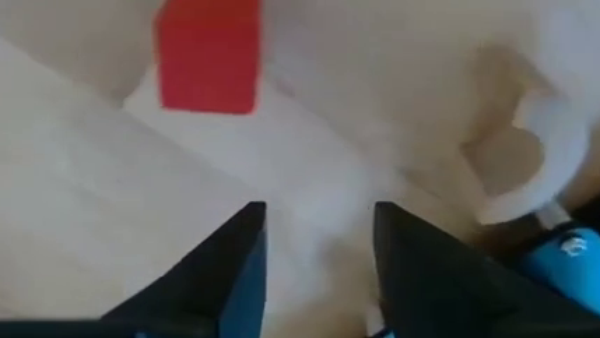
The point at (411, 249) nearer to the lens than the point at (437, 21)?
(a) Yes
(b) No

a

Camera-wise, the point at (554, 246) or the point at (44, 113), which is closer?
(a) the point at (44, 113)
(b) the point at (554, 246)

a

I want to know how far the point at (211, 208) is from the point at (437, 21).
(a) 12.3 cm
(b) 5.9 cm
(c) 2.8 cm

a

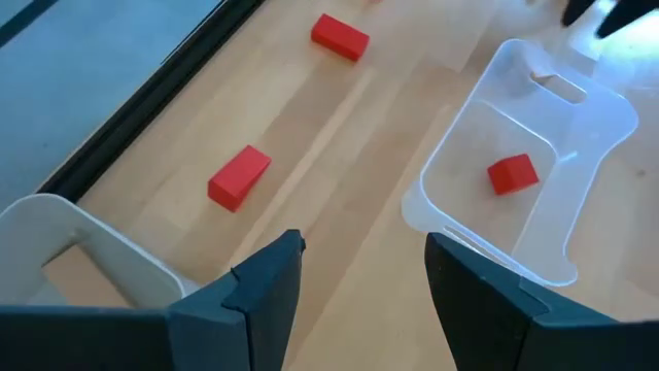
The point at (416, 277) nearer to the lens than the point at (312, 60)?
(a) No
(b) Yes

b

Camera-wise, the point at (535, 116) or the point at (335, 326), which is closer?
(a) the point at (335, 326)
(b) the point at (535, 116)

a

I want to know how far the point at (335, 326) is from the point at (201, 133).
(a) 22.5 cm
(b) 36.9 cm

a

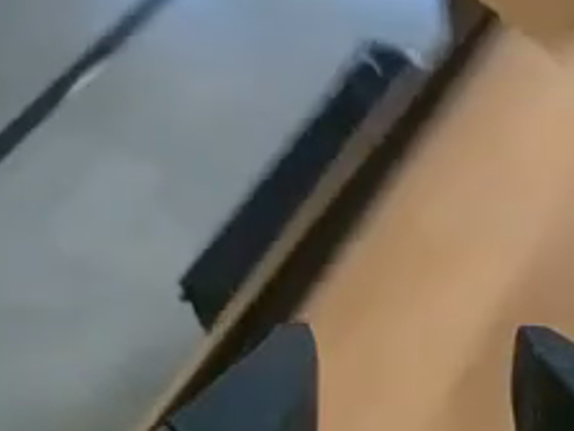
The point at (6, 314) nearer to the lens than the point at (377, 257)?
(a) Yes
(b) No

b

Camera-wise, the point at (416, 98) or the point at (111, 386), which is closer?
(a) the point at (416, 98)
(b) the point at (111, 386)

a

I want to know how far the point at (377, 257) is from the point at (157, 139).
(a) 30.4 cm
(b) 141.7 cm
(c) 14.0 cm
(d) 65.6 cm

b

